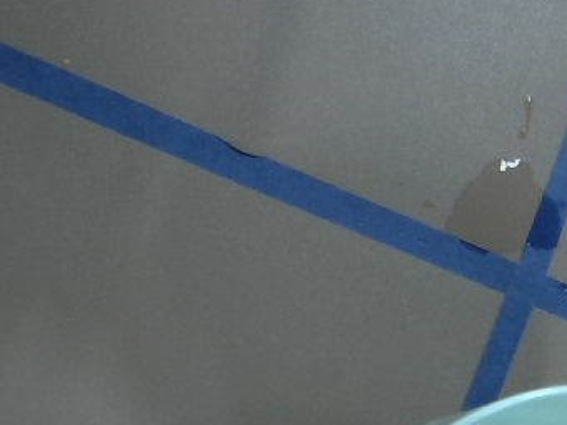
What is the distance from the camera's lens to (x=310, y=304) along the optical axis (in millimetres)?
223

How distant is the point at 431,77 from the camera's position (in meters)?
0.231

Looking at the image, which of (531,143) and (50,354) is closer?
(50,354)

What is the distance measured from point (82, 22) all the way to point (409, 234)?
110 mm

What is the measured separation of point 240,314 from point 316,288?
0.024 metres

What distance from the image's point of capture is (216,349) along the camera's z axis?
21.7 centimetres

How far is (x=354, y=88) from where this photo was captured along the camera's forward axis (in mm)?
226

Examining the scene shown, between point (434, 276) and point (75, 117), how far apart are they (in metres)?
0.113

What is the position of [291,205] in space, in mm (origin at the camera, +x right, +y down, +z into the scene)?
(2, -2, 222)

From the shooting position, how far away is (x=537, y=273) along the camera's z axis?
0.237 metres

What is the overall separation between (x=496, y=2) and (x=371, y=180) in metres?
0.064

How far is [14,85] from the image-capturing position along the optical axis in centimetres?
20.7

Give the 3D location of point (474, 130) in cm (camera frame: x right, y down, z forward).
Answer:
(5.6, -2.4, 23.3)

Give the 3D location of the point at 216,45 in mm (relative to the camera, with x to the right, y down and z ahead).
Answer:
(-19, -46, 218)

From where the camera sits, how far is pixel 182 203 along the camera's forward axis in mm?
215

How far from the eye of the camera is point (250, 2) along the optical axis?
0.220 meters

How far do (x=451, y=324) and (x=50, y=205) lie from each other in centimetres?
12.1

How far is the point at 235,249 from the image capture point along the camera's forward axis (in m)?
0.218

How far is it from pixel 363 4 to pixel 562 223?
0.089m

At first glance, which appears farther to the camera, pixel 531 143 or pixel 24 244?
pixel 531 143

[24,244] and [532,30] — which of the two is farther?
[532,30]
